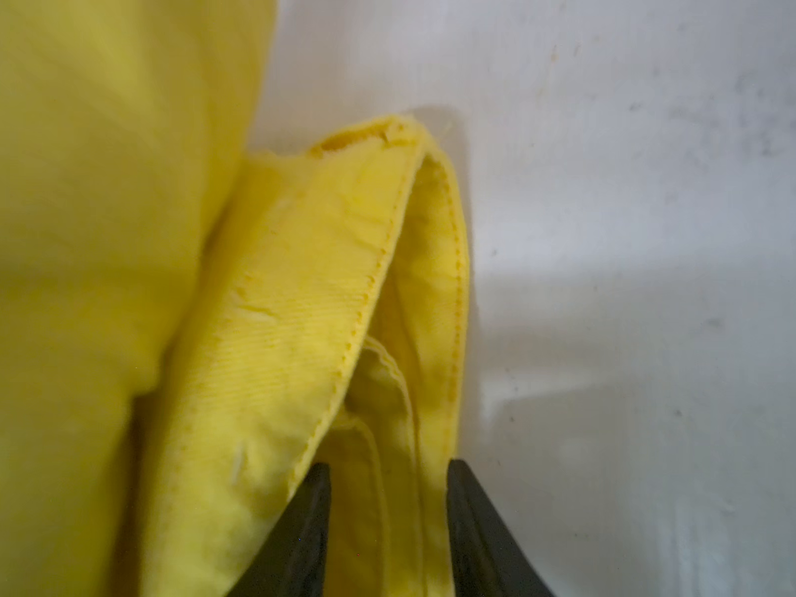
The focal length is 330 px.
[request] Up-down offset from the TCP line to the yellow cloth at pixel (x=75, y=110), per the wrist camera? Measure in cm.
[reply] Up by 8.8 cm.
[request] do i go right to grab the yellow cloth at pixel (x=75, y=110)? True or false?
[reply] False.
